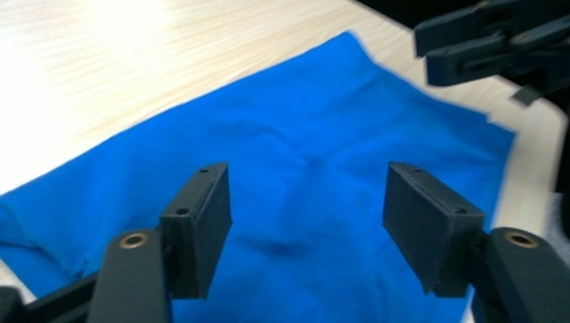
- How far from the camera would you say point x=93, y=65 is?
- From the look of it, point x=93, y=65 is 9.0 inches from the camera.
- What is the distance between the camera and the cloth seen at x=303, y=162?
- In this image, the depth of the cloth seen at x=303, y=162 is roughly 8.0 inches.
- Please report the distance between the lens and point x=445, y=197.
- Point x=445, y=197 appears at a camera distance of 3.0 inches.
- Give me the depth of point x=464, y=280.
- Point x=464, y=280 has a depth from the camera of 2.8 inches.
